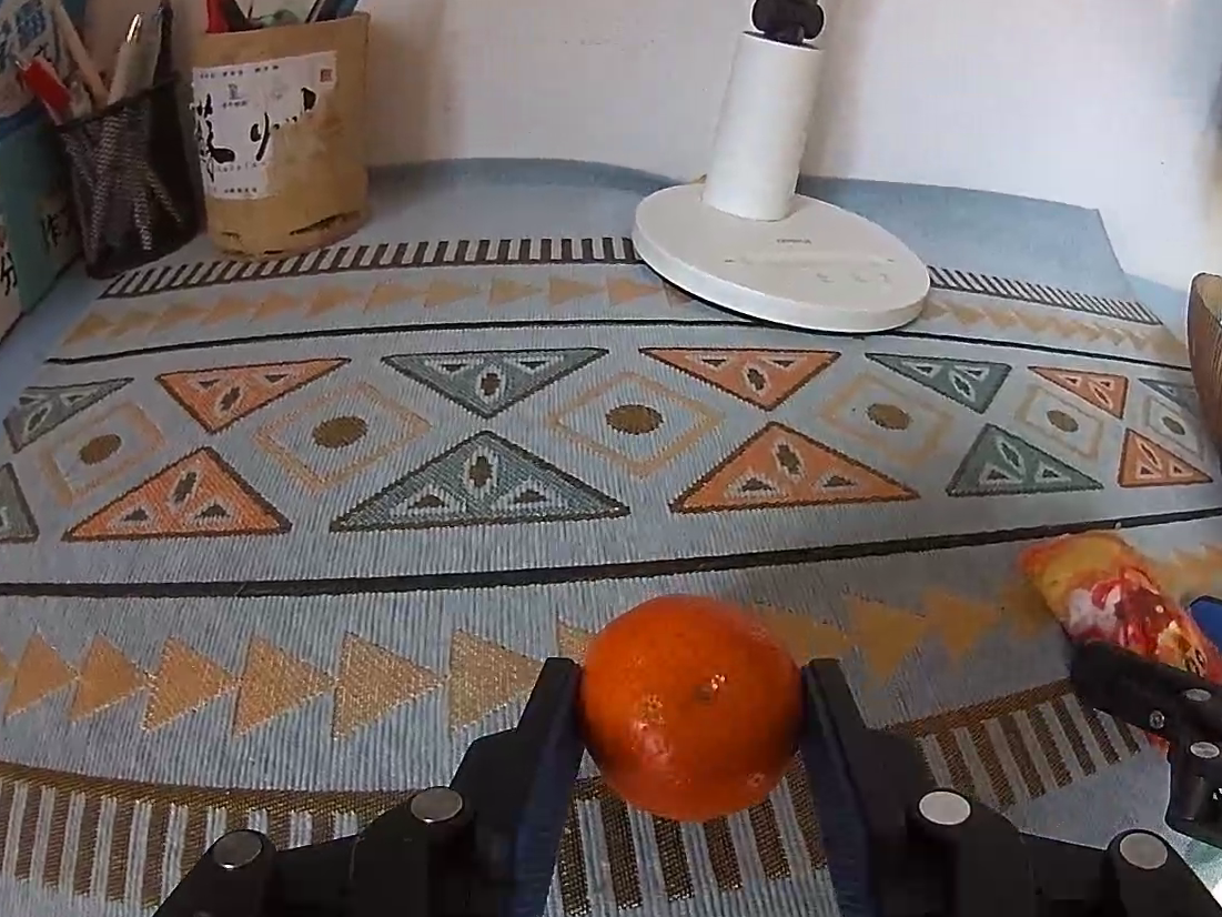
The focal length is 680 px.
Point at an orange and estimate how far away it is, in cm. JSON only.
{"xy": [692, 707], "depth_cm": 9.8}
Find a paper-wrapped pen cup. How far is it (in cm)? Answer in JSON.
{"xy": [284, 139], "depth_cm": 24.7}
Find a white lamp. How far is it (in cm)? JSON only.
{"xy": [778, 250], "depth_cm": 32.0}
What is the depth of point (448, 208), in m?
0.343
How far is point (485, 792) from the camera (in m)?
0.078
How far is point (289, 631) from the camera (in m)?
0.150
